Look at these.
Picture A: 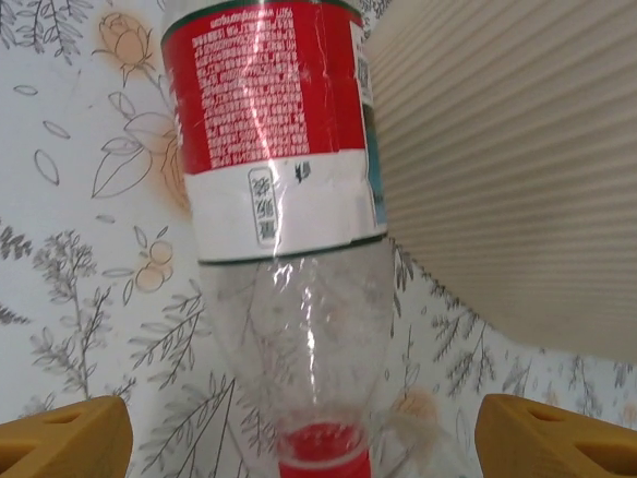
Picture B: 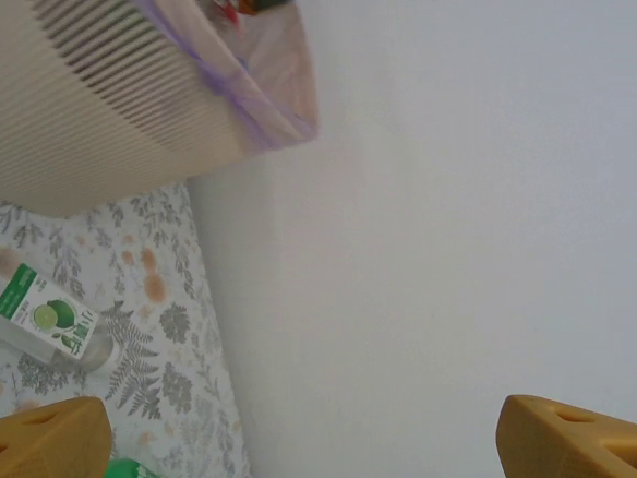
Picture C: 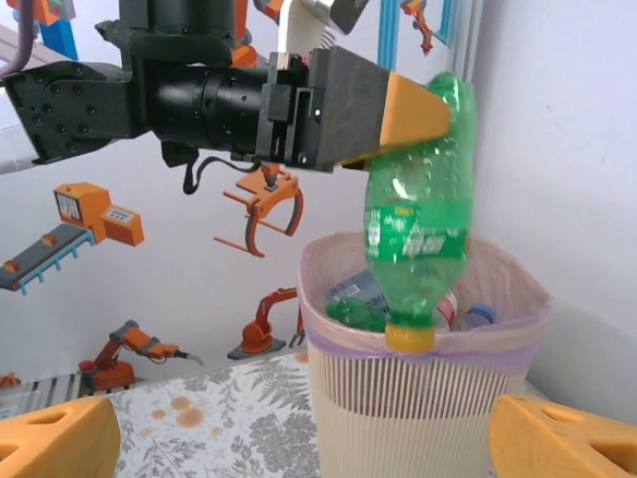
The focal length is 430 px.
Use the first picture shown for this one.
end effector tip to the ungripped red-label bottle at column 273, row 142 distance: 6.7 cm
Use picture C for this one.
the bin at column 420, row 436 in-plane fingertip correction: 11.8 cm right, 27.2 cm down
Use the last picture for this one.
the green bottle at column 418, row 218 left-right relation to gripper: right
